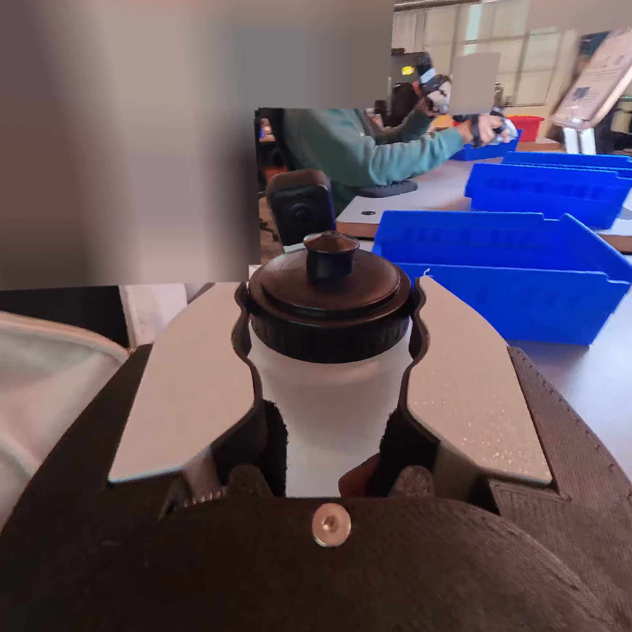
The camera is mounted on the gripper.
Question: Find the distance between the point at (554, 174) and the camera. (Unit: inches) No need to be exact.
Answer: Estimated at 23 inches.

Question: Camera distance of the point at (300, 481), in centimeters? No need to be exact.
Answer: Maybe 24 centimeters.

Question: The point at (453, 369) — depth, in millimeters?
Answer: Its depth is about 83 millimeters.

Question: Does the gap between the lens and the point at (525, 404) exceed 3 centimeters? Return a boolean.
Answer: True

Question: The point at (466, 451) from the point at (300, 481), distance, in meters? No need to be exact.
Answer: Close to 0.20 meters.

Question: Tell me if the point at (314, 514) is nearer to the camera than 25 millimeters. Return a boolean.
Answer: False

